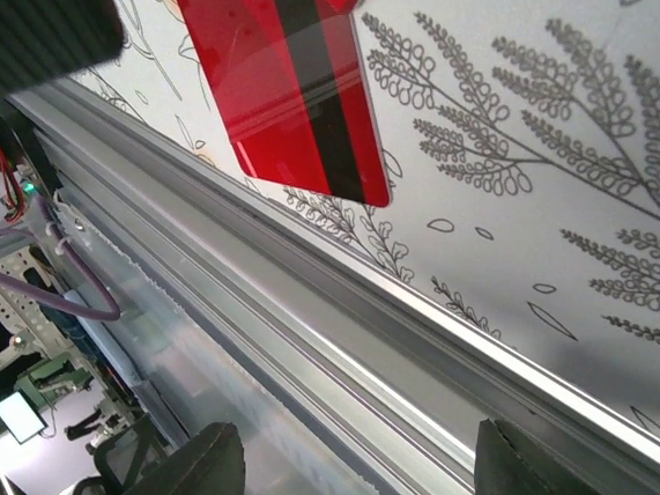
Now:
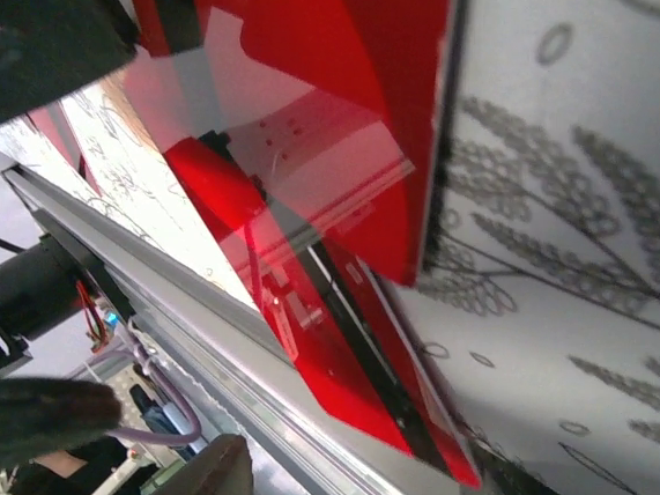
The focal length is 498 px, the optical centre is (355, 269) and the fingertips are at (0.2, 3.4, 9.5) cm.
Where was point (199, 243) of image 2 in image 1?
[199, 114]
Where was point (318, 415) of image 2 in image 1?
[284, 289]
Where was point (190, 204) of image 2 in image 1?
[201, 70]
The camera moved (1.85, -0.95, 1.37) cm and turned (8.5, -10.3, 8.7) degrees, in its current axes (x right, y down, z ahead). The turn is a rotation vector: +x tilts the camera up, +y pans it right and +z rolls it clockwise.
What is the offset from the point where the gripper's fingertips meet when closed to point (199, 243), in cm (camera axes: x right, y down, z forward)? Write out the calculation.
In image 1: (199, 114)
Lens distortion: small
Without the rotation = (199, 114) rotated by (-8.5, 10.3, -8.7) degrees = (282, 213)
Parallax in x = 282 - 199 = 83 px
Pixels from centre = 282 - 355 = -73 px
Depth = (focal length * move right - pixels from centre * move ahead) / parallax = (498 * 1.85 - (-73) * 1.37) / 83 = (921.3 - (-100.01)) / 83 = 1021.31 / 83 = 12.3 cm
Right of the camera = (x - centre x) * depth / focal length = (199 - 355) * 12.3 / 498 = -3.9 cm
Down from the camera = (y - centre y) * depth / focal length = (243 - 269) * 12.3 / 498 = -0.6 cm
Offset = (right, down, depth) - fingertips = (-3.9, -0.6, 12.3) - (0.2, 3.4, 9.5) = (-4.1, -4.0, 2.8) cm
Between the fingers? no
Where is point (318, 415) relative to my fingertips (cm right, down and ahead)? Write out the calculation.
In image 1: (284, 289)
Lens distortion: small
Without the rotation = (284, 289) rotated by (-8.5, 10.3, -8.7) degrees = (383, 367)
Parallax in x = 383 - 318 = 65 px
Pixels from centre = 383 - 355 = 28 px
Depth = (focal length * move right - pixels from centre * move ahead) / parallax = (498 * 1.85 - 28 * 1.37) / 65 = (921.3 - 38.36) / 65 = 882.94 / 65 = 13.6 cm
Right of the camera = (x - centre x) * depth / focal length = (318 - 355) * 13.6 / 498 = -1.0 cm
Down from the camera = (y - centre y) * depth / focal length = (415 - 269) * 13.6 / 498 = 4.0 cm
Offset = (right, down, depth) - fingertips = (-1.0, 4.0, 13.6) - (0.2, 3.4, 9.5) = (-1.2, 0.6, 4.1) cm
Between the fingers? no
